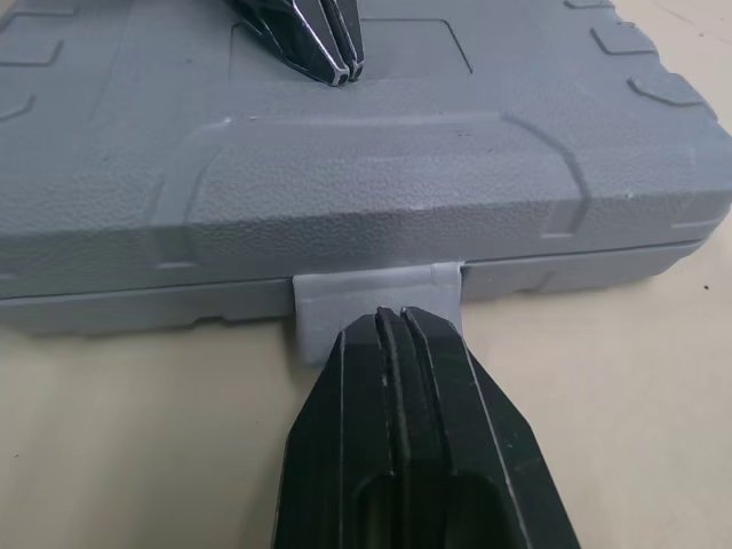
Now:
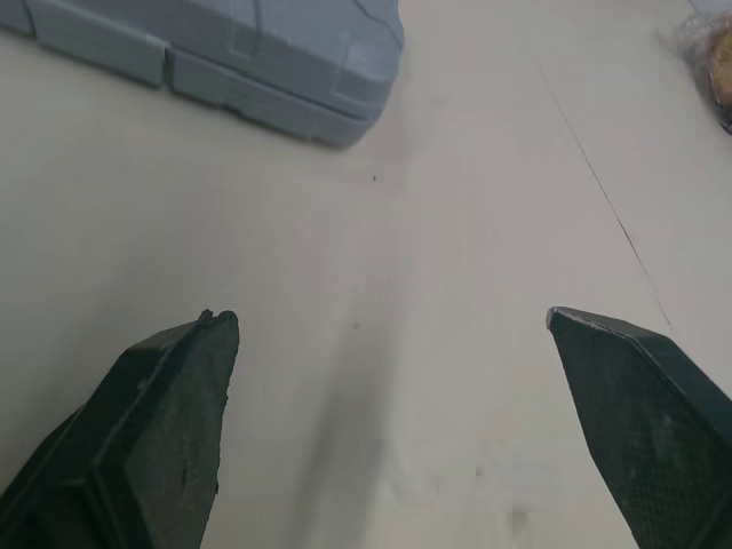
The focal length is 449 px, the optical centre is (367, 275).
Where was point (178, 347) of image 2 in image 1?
on the gripper
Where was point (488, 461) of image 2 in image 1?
out of view
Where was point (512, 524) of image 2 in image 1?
out of view
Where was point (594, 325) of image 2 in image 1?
on the gripper
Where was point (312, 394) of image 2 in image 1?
out of view
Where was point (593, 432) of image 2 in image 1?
on the gripper
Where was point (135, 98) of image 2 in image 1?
hidden
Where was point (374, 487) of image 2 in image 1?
out of view
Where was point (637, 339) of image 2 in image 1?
on the gripper
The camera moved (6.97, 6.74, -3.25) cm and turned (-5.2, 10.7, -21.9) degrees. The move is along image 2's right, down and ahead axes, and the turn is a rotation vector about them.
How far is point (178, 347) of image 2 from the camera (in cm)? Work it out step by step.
In image 1: it moves with the camera, so can't triangulate
Depth ≈ 7.1 cm
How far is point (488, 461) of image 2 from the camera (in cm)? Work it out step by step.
In image 1: out of view, so can't triangulate
Depth ≈ 15.6 cm
